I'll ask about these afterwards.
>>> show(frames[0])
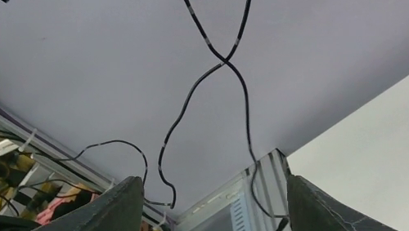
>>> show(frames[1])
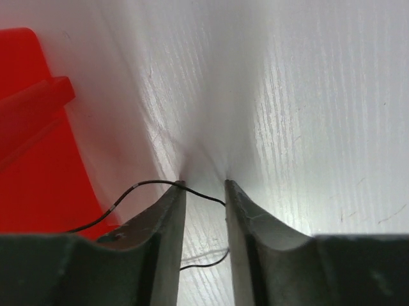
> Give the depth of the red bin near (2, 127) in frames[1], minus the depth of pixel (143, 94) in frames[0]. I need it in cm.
-53.5 centimetres
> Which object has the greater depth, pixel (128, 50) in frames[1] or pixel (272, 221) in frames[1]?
Pixel (128, 50) in frames[1]
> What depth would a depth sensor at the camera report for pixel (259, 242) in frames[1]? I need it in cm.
6.7 centimetres
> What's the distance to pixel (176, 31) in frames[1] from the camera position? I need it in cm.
11.6 centimetres
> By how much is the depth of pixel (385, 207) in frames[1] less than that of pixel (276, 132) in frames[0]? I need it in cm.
51.9 centimetres
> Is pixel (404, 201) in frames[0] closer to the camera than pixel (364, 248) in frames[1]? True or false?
False
